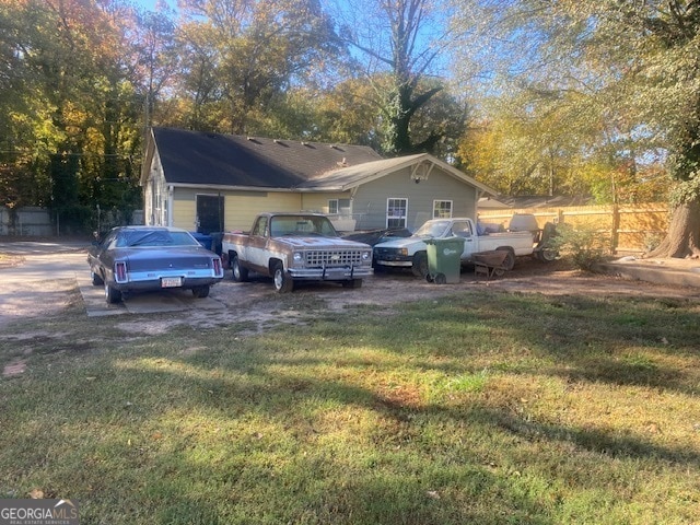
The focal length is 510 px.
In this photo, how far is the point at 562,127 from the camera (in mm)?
16875

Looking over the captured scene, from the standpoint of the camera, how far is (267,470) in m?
3.34

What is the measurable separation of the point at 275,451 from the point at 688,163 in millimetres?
15363

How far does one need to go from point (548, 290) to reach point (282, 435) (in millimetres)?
8995

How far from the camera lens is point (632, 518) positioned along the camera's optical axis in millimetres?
2938

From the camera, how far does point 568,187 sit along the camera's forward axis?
4834 cm

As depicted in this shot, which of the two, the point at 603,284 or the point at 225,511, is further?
the point at 603,284

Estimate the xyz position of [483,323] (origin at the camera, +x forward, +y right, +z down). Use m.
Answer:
(7.70, 2.01, 0.91)

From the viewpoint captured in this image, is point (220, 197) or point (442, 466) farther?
point (220, 197)

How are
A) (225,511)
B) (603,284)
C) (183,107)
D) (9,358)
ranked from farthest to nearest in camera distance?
(183,107)
(603,284)
(9,358)
(225,511)

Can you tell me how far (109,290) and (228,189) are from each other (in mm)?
11535

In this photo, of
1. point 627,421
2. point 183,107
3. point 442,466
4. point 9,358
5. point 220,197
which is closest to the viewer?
point 442,466

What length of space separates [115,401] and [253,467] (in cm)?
178

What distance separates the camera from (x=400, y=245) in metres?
13.7

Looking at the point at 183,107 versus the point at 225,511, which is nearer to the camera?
the point at 225,511

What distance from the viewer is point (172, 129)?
75.4 feet

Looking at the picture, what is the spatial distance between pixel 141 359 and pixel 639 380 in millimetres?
5342

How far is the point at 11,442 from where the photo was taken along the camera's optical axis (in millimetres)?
3693

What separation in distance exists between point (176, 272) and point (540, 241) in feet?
40.8

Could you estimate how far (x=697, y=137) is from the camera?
41.1 feet

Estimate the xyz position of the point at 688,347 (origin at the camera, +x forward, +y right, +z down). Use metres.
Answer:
(6.52, 4.29, 1.07)

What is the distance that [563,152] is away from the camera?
22094 millimetres

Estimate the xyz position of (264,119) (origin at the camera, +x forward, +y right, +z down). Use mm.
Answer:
(37688, -6294, -10464)
